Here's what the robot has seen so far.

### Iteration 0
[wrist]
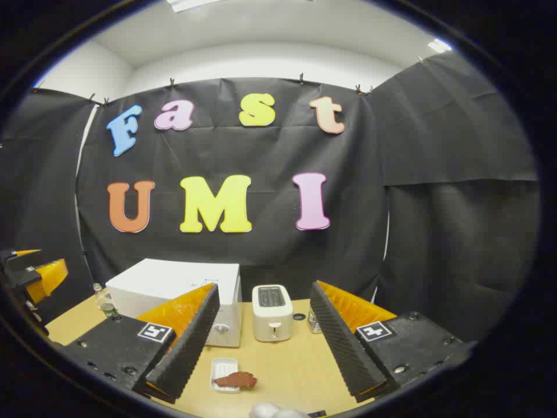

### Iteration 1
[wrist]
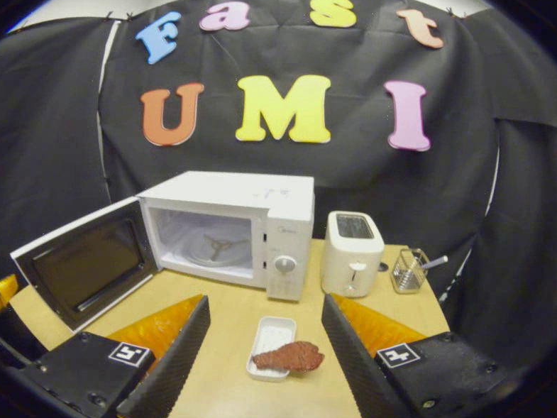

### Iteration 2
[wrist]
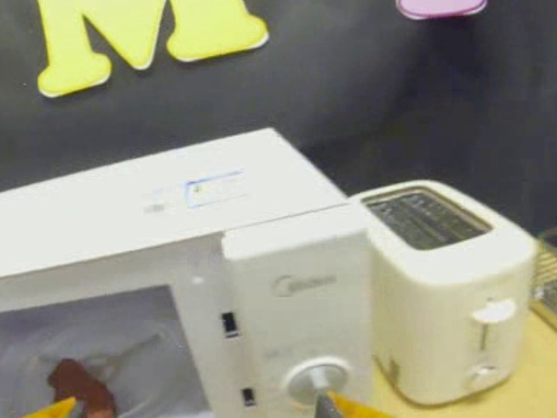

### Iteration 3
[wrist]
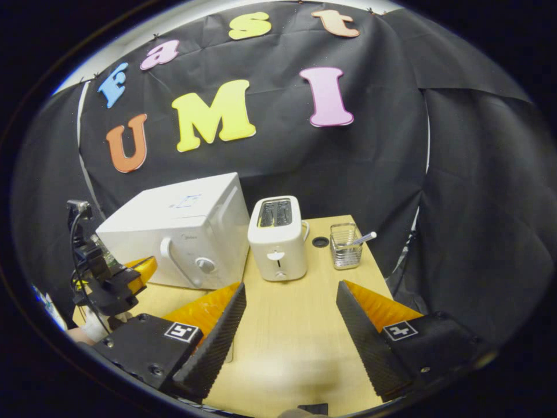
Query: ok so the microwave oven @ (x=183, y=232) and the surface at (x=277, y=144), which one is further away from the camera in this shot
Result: The surface at (x=277, y=144).
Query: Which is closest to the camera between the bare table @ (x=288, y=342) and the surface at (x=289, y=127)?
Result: The bare table @ (x=288, y=342).
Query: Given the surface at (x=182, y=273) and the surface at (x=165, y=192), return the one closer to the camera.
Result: The surface at (x=182, y=273).
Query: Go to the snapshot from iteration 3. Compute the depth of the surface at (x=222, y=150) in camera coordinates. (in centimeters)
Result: 69.2 centimetres.
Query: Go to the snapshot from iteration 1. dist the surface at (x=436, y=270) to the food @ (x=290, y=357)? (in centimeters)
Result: 88.0 centimetres.
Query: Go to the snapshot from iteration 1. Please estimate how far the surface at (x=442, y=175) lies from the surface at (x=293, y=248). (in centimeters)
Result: 70.6 centimetres.
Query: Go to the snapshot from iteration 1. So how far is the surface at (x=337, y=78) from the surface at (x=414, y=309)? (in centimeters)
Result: 87.0 centimetres.
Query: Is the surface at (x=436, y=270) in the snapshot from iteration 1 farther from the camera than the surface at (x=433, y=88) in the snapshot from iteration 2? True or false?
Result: True.
